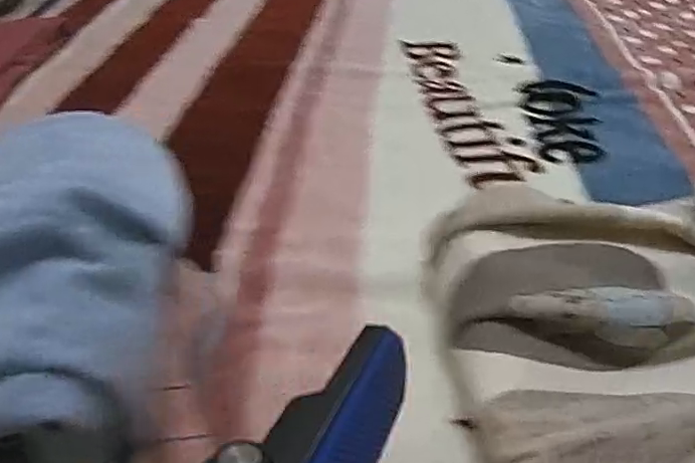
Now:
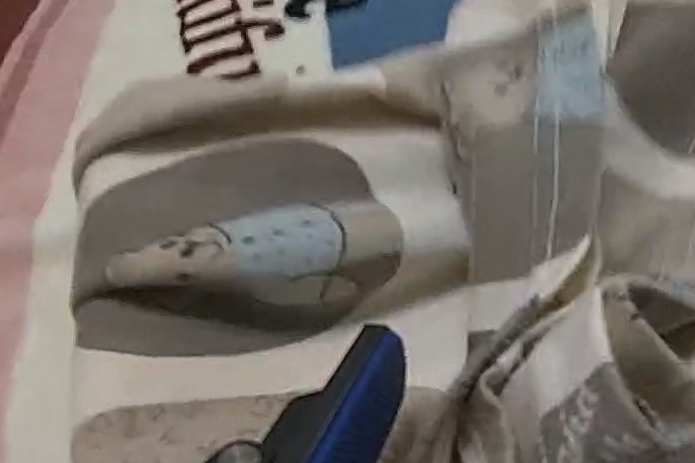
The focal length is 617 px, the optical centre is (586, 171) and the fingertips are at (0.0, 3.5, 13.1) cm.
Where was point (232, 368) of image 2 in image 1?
[589, 377]
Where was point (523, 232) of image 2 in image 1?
out of view
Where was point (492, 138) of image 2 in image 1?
out of view
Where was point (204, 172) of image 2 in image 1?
[561, 255]
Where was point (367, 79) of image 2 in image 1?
[661, 218]
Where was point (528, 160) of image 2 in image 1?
out of view
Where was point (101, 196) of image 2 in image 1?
[484, 256]
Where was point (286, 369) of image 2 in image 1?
[621, 383]
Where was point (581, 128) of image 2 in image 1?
out of view
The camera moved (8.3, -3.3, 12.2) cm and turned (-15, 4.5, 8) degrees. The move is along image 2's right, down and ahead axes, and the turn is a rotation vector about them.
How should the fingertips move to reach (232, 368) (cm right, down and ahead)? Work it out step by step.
Match in image 1: (589, 377)
Lens distortion: too large to triangulate
Estimated depth ≈ 13.6 cm
Right of the camera ≈ -9.2 cm
Down from the camera ≈ 5.2 cm
From the fingertips = (right, down, depth) - fingertips = (-9.2, 5.2, 13.6) - (0.0, 3.5, 13.1) = (-9.2, 1.7, 0.5) cm
If I closed now, would that point be between the fingertips? no
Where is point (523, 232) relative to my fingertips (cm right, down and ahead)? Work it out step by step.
Match in image 1: out of view, so can't triangulate
Estimated depth ≈ 14.8 cm
Right of the camera = (x - centre x) × depth / focal length = (523 - 586) × 14.8 / 617 = -1.5 cm
Down from the camera = (y - centre y) × depth / focal length = (232 - 171) × 14.8 / 617 = 1.5 cm
From the fingertips = (right, down, depth) - fingertips = (-1.5, 1.5, 14.8) - (0.0, 3.5, 13.1) = (-1.5, -2.0, 1.7) cm
If I closed now, would that point be between the fingertips? no
